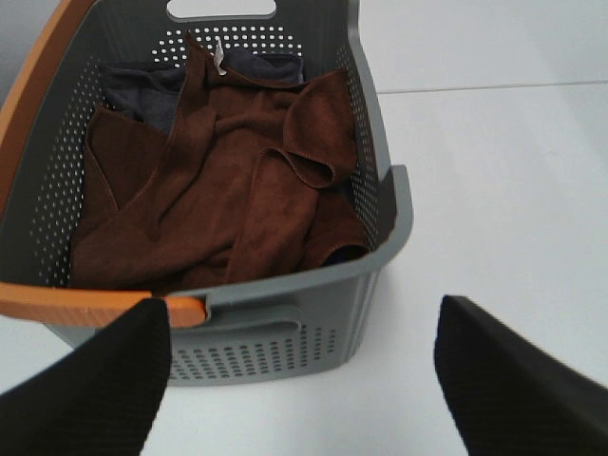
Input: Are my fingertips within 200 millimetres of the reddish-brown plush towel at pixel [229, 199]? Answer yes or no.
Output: No
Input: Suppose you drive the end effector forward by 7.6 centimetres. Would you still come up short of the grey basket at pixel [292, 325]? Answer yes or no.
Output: Yes
